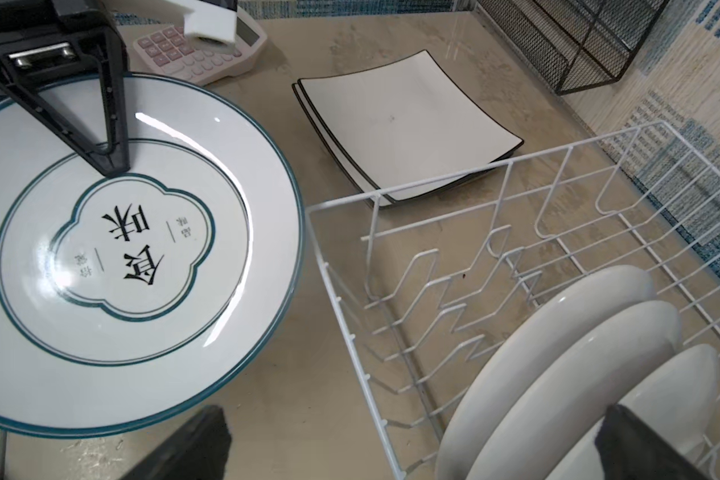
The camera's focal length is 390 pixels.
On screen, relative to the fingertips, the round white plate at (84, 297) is higher.
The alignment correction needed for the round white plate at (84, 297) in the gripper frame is 190 mm left and 54 mm down.
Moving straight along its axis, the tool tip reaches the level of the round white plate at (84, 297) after 120 mm.
